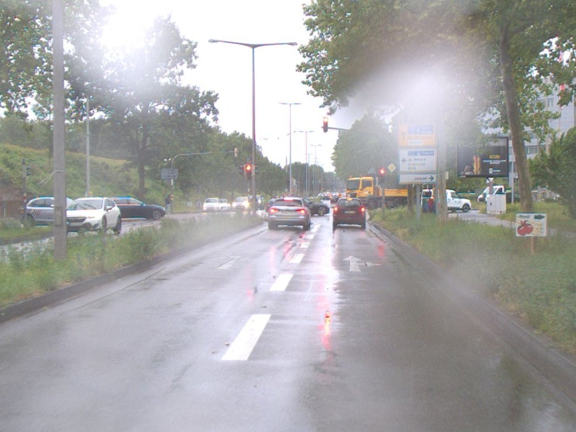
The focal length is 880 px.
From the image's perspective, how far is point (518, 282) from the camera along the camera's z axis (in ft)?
33.9

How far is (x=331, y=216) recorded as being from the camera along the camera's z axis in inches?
1759

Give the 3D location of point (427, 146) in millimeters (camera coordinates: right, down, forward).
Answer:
(7084, -3367, 44184)

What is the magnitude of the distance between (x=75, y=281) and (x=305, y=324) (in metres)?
4.88

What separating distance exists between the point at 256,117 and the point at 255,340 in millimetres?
44233

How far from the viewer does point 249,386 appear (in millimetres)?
7318

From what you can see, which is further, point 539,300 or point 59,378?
point 539,300

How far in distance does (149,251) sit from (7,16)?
1751 cm

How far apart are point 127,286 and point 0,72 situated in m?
22.7

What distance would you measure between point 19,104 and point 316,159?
14.3 metres

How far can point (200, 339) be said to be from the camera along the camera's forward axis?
9613 mm

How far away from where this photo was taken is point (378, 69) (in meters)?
35.7

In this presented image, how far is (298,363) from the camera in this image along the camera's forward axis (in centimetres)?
821

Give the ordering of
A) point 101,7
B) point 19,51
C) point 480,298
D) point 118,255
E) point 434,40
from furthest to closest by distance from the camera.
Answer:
point 101,7, point 19,51, point 434,40, point 118,255, point 480,298

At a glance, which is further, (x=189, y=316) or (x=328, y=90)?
(x=328, y=90)

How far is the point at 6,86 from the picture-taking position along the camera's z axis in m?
37.0

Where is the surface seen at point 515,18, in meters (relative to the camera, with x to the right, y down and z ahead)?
(4.29, -3.55, 16.24)

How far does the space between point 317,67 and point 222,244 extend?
2023 cm

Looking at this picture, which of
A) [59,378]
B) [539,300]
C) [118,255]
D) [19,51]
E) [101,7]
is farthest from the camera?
[101,7]

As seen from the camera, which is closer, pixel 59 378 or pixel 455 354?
pixel 59 378

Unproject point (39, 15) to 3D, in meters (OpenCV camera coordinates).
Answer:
(-9.31, -7.19, 33.79)

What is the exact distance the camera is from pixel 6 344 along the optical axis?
369 inches

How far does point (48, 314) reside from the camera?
1181 centimetres
